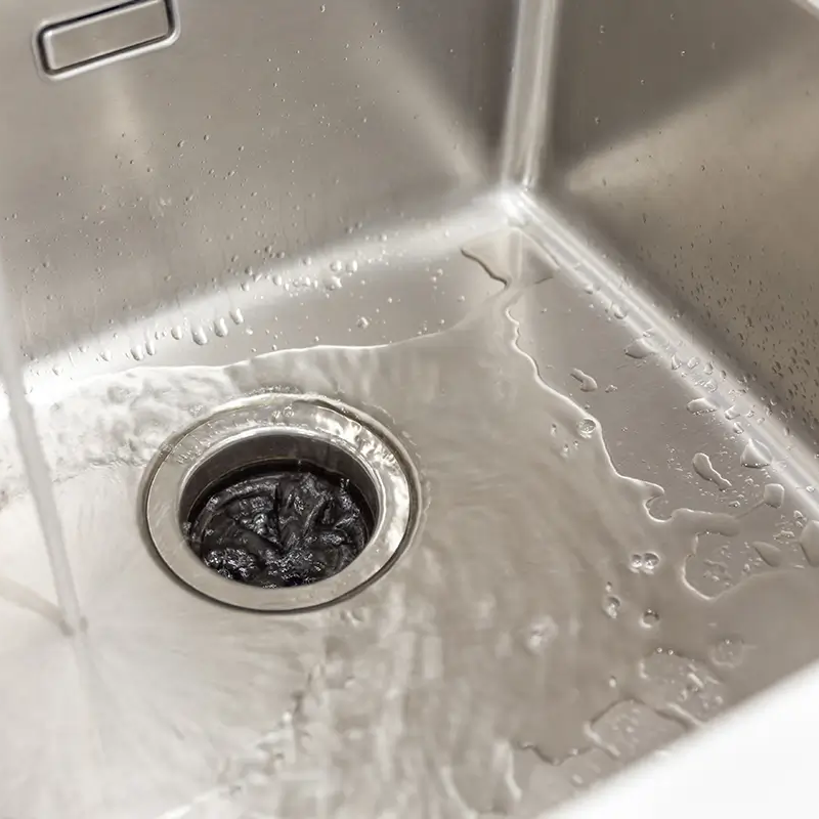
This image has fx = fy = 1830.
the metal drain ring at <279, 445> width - 113 mm.
